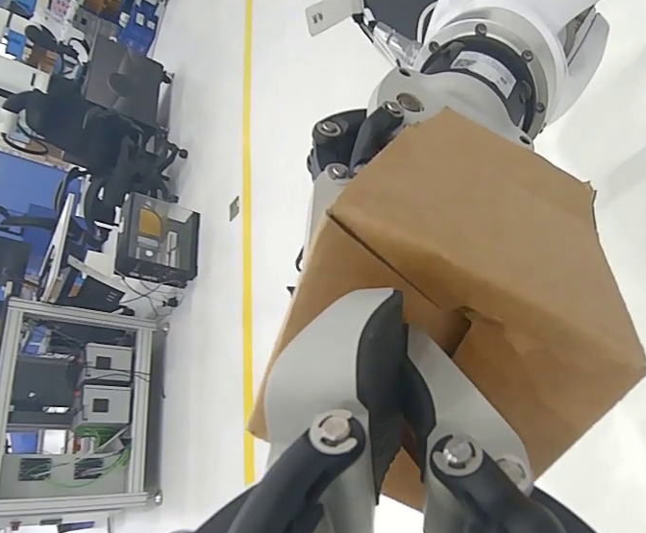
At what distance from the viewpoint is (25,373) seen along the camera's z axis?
10.939ft

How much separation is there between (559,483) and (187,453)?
8.626ft

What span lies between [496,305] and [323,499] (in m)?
0.062

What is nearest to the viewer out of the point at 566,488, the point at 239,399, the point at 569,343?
the point at 569,343

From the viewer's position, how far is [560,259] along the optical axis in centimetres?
12.2

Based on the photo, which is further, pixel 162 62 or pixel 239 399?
pixel 162 62

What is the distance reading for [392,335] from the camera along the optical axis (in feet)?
0.363

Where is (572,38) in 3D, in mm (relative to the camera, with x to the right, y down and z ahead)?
(138, -128, 252)

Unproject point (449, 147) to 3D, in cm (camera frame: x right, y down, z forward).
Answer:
(4.1, -3.9, 15.3)

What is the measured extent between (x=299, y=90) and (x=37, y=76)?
9.292 ft

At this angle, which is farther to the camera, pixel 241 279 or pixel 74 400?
pixel 74 400

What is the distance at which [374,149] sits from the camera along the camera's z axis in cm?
17.1

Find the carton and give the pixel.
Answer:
[489, 253]

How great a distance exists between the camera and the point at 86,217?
3932mm

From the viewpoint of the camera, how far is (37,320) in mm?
3161

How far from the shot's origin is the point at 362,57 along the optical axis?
6.757ft

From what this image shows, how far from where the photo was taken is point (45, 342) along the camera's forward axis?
3854mm

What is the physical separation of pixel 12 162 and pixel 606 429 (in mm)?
8483
